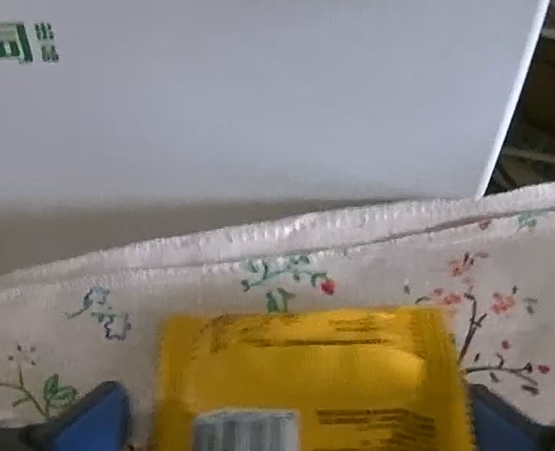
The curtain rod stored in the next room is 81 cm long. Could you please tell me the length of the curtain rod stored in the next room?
The curtain rod is 81 cm long.
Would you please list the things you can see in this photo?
I can see a yellow packet with a barcode, a floral-patterned cloth, a white surface with green markings, and blurry blue gripper tips at the lower edges.
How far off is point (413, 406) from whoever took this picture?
around 5.3 inches
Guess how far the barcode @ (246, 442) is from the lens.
around 5.0 inches
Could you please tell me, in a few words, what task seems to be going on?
Gripping or handling a packet
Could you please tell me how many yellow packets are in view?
There is one yellow packet in view.
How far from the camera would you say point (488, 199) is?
around 8.1 inches
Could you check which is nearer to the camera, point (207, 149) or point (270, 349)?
point (270, 349)
